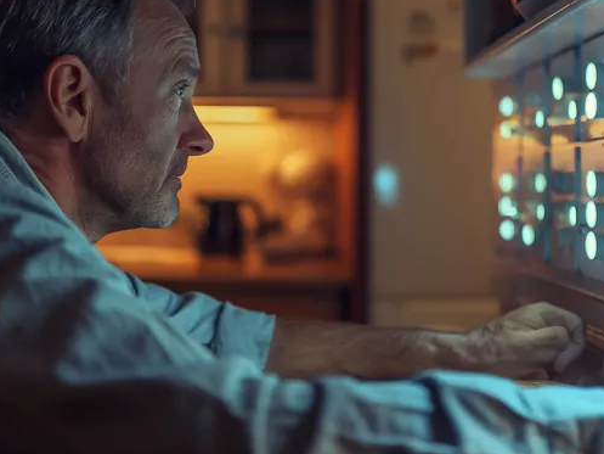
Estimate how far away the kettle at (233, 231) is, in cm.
273.4
